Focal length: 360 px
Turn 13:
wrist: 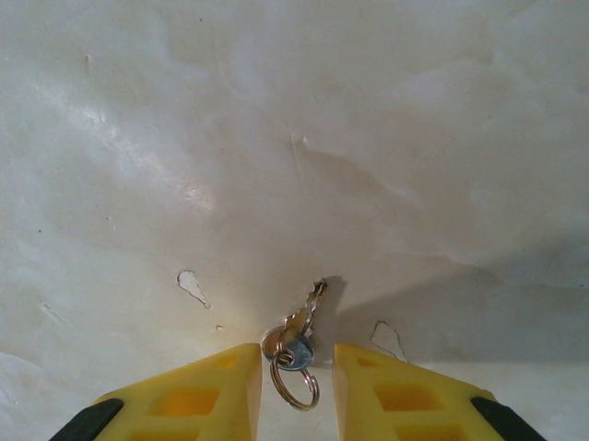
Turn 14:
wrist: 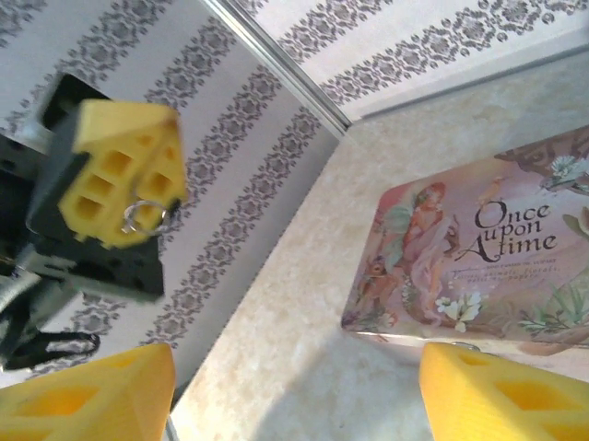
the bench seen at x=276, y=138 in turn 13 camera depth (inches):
2.9
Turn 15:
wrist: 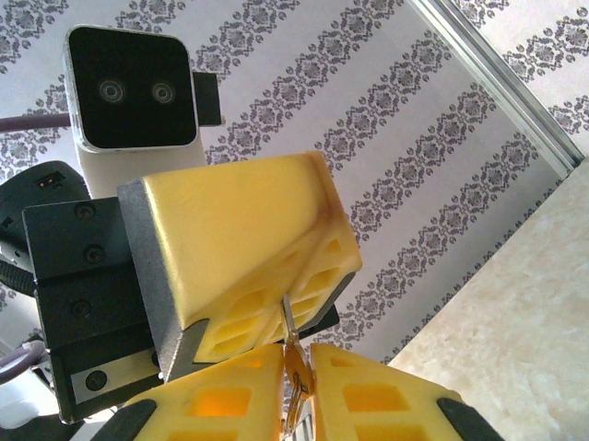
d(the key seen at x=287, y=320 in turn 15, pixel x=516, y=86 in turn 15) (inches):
30.6
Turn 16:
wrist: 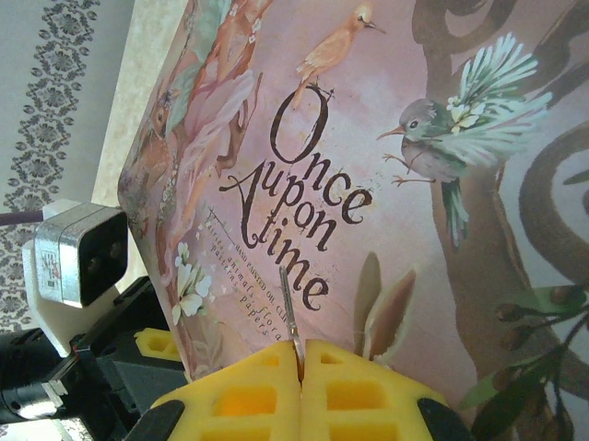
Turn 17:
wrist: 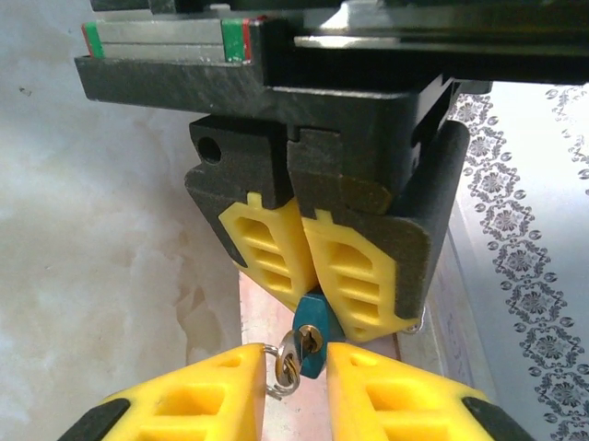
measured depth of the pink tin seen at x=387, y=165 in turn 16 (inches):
3.7
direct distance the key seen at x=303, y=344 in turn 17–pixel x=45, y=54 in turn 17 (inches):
8.4
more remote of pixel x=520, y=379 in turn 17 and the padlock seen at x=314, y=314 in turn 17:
pixel x=520, y=379 in turn 17
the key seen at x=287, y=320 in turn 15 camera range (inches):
3.4
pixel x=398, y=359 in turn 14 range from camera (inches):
14.6
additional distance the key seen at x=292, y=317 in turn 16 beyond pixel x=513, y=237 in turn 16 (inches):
1.5
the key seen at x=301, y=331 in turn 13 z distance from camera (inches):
3.7
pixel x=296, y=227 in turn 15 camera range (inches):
2.7
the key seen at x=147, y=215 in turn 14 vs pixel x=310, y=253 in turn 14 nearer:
key seen at x=147, y=215 in turn 14
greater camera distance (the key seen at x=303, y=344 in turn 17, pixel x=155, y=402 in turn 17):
key seen at x=303, y=344 in turn 17
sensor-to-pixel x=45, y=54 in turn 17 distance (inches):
7.9
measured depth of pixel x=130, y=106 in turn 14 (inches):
6.0
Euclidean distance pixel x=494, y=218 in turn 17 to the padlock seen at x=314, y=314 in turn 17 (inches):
20.6
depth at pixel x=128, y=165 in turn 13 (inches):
3.1
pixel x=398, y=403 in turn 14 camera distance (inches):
13.8
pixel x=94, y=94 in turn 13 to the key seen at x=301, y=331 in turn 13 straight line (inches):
2.8
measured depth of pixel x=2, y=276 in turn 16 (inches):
23.5
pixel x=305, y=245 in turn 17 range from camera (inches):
3.5
